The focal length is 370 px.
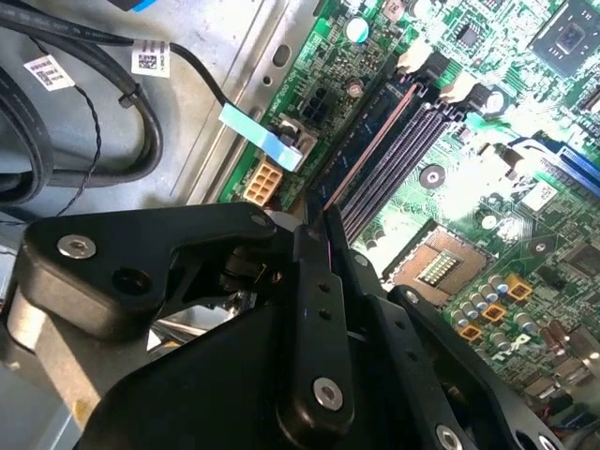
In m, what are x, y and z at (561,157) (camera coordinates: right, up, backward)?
(0.113, 0.029, -0.158)

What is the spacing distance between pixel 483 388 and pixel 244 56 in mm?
147

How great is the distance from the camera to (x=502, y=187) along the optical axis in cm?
17.5

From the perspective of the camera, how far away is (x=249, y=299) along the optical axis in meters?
0.11

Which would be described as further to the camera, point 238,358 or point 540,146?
point 540,146

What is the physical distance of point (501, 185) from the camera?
0.17 meters

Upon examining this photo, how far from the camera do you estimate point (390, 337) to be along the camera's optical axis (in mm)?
85

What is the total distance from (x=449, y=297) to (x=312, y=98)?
0.438 ft

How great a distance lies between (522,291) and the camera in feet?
0.66

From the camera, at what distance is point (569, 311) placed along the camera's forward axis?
0.22 meters

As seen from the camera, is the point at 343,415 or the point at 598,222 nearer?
the point at 343,415

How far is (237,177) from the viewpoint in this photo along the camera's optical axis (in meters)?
0.17

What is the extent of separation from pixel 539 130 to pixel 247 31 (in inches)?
5.24

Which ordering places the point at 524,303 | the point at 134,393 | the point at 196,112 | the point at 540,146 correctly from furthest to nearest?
1. the point at 524,303
2. the point at 196,112
3. the point at 540,146
4. the point at 134,393

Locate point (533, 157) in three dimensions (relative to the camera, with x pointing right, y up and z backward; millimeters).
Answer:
(106, 31, -166)

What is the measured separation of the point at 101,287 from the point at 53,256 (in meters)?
0.01

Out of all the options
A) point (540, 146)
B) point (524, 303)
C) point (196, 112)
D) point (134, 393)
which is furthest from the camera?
point (524, 303)

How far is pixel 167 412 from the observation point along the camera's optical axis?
0.181 ft

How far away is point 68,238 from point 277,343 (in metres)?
0.05

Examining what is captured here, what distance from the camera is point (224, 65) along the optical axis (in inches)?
6.26

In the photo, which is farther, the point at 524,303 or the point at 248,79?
the point at 524,303

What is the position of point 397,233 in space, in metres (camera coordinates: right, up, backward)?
(0.050, -0.005, -0.187)

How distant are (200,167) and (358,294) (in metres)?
0.11
